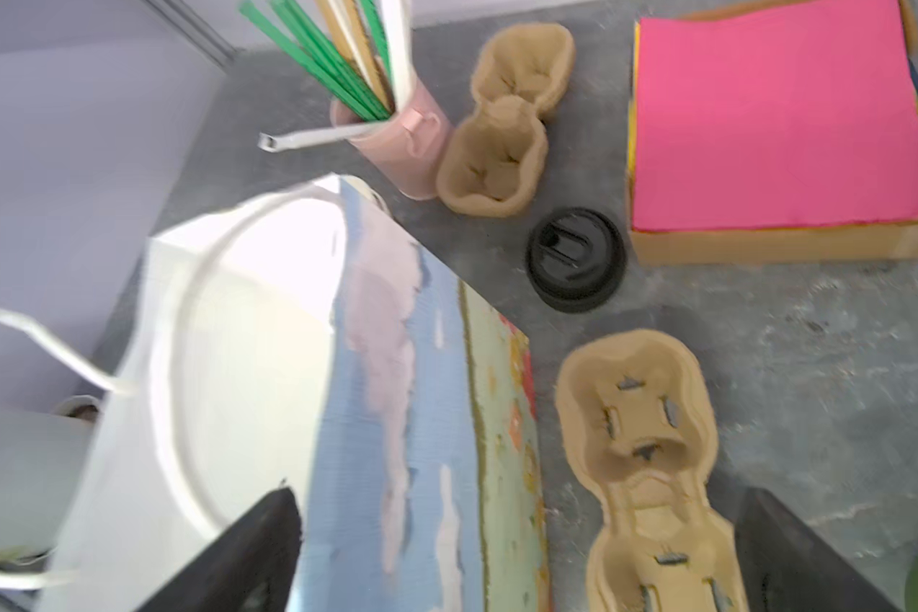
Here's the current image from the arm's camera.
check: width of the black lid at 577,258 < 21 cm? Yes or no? Yes.
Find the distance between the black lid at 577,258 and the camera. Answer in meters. I'd say 0.420 m.
